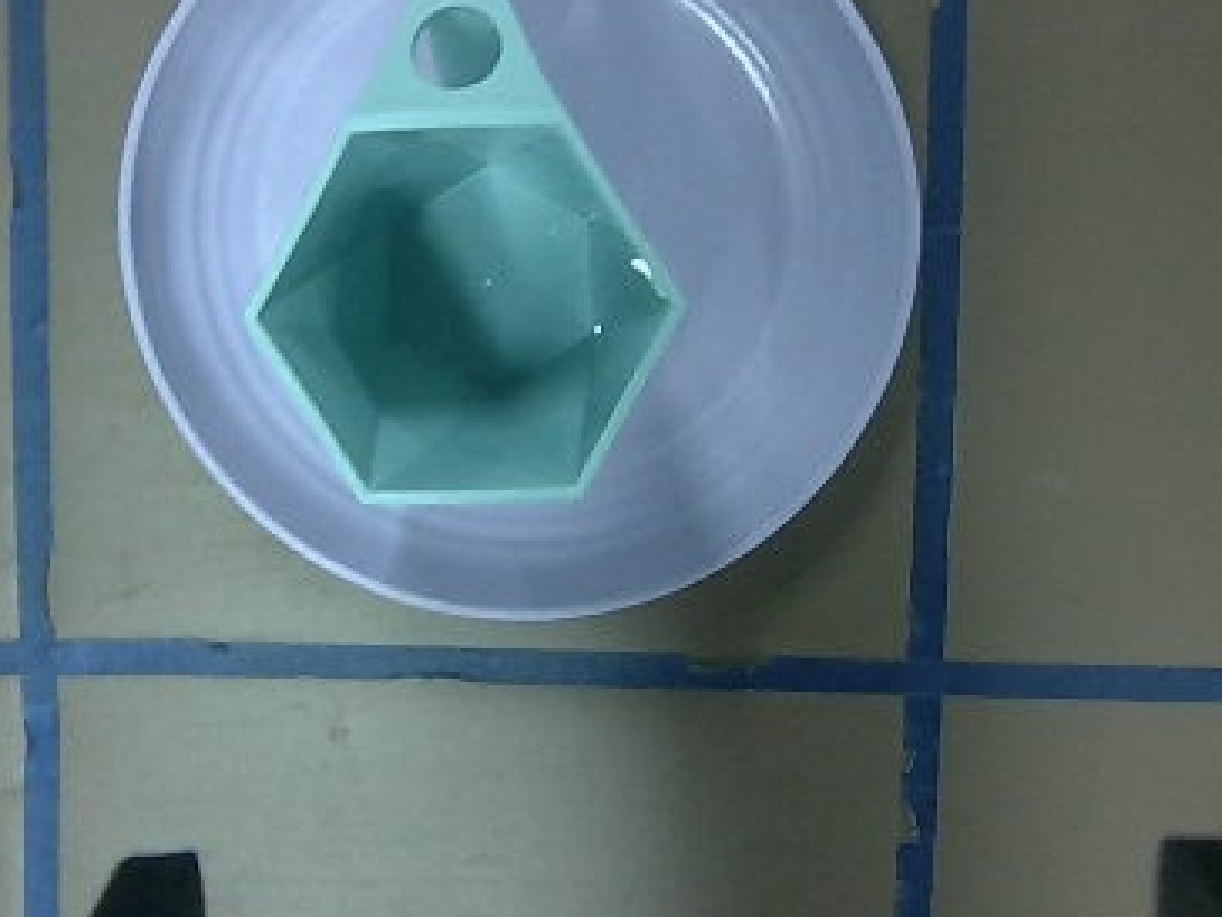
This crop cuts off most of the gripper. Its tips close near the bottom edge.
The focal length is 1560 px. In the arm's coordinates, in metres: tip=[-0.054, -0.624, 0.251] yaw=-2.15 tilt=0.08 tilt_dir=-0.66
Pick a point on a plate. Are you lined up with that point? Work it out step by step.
Plate: pixel (710, 55)
Going straight down, the gripper lands at: (599, 504)
Error right in the image ≈ 0.031 m
Error up in the image ≈ 0.118 m
Image right, in the arm's axes = (cos(yaw), sin(yaw)) = (cos(-2.15), sin(-2.15)) = (-0.547, -0.837)
Image up, in the arm's axes = (-sin(yaw), cos(yaw)) = (0.837, -0.547)
Move = error right × image right + error up × image up = 0.031 × (-0.547, -0.837) + 0.118 × (0.837, -0.547) = (0.082, -0.090) m
New position = tip + move = (-0.054, -0.624) + (0.082, -0.090) = (0.028, -0.714) m
Distance to move = √(0.082² + (-0.090)²) = 0.122 m
Lined up (within 0.02 m)? 0.122 ≥ 0.02, so no
